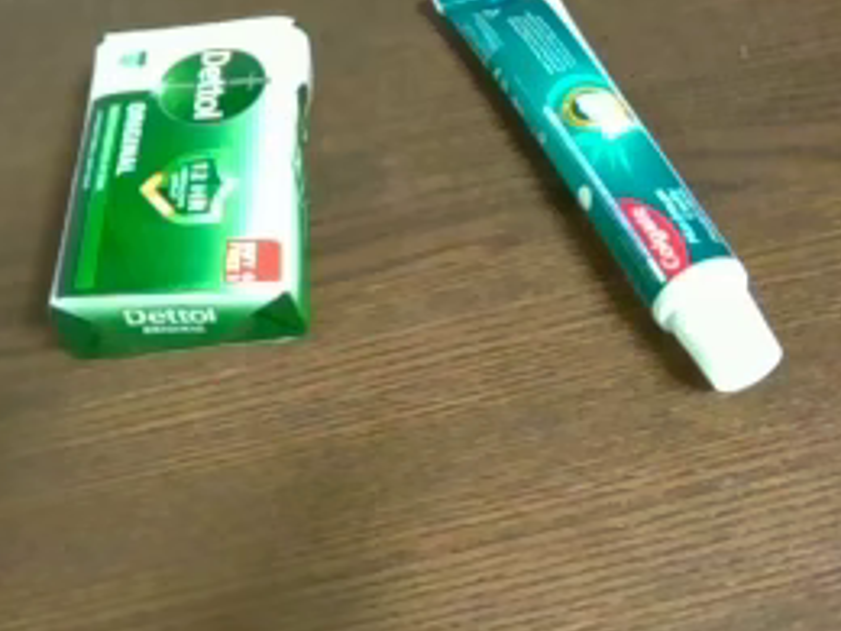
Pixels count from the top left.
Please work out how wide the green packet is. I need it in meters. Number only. 0.056
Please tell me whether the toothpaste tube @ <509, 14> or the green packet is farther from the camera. toothpaste tube
